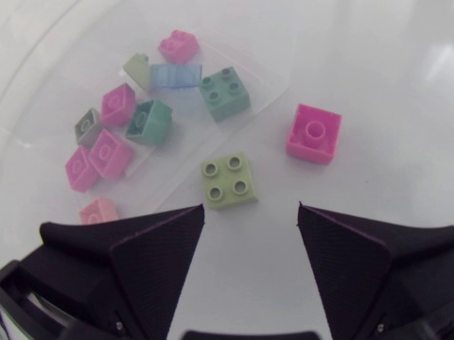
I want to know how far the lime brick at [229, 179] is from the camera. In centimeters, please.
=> Somewhere near 13.4 centimeters.
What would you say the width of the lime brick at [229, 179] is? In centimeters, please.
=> It measures about 3.1 centimeters.
